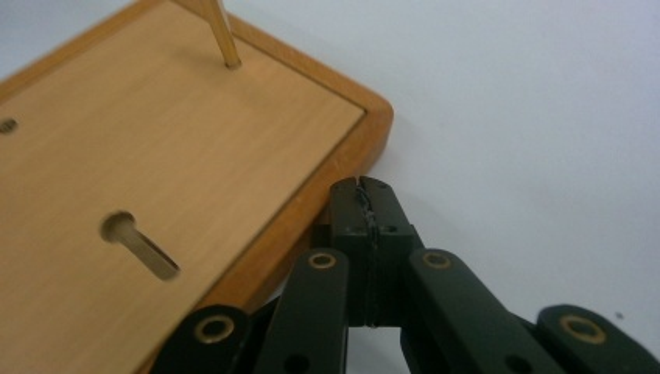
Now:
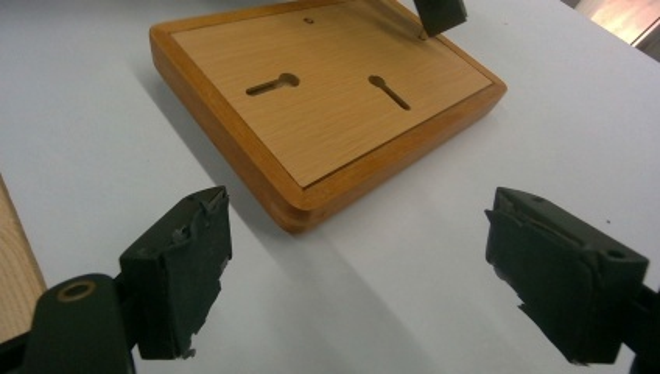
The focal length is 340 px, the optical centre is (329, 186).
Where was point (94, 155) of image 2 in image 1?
out of view
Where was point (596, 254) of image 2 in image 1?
on the gripper
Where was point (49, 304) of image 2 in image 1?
on the gripper
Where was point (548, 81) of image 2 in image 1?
[497, 26]
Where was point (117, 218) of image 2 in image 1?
out of view
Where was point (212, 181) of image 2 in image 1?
out of view
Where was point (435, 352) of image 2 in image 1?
out of view
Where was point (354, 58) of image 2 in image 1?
[84, 180]
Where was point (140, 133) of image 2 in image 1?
out of view
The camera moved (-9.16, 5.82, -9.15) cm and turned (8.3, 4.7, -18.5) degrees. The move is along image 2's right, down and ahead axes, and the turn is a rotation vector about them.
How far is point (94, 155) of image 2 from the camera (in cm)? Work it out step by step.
Same point in image 1: out of view, so can't triangulate
Depth ≈ 14.2 cm
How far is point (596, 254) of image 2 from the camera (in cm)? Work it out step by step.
Same point in image 1: it moves with the camera, so can't triangulate
Depth ≈ 6.3 cm
